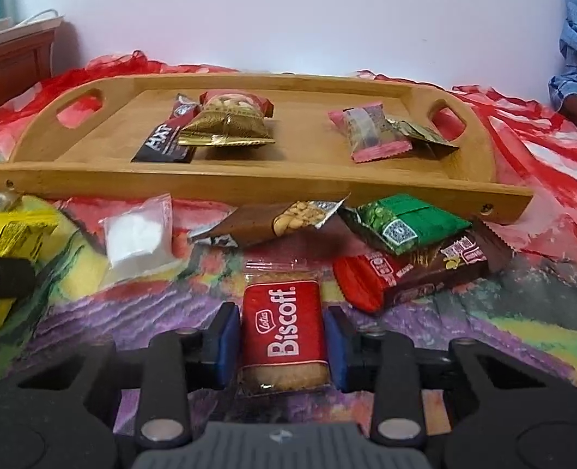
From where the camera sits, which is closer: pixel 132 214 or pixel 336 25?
pixel 132 214

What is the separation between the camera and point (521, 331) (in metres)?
0.172

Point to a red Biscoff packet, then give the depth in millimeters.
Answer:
(281, 325), 135 millimeters

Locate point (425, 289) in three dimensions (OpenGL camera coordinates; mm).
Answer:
(66, -27, -189)

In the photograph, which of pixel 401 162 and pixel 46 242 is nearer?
pixel 46 242

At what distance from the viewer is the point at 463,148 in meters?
0.275

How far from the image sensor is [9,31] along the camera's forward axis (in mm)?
500

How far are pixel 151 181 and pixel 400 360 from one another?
0.628ft

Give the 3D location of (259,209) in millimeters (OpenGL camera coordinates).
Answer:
(-14, 12, -203)

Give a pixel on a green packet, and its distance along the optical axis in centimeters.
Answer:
(406, 222), 18.9 centimeters

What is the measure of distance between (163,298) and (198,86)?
324mm

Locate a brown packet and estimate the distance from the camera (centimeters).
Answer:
(265,222), 18.8 centimeters

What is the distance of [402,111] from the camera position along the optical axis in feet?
1.291

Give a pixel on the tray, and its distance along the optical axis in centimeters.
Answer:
(232,181), 22.8 centimeters

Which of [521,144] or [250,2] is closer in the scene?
[521,144]

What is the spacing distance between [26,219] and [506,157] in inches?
14.13

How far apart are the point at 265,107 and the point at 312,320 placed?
22.6 cm

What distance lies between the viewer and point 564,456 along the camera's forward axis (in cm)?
4.4

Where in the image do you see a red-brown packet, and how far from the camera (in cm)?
(418, 274), 18.5 cm

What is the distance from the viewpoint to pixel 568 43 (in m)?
0.502

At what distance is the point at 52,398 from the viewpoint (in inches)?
2.33

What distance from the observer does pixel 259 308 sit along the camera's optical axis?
139mm
